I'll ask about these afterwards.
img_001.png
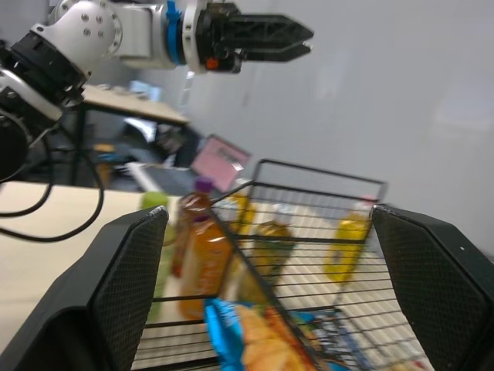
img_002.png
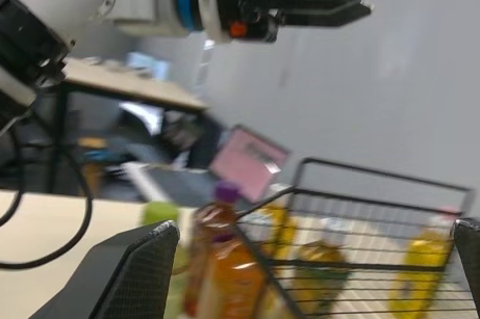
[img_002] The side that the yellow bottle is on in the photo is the right.
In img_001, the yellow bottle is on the right.
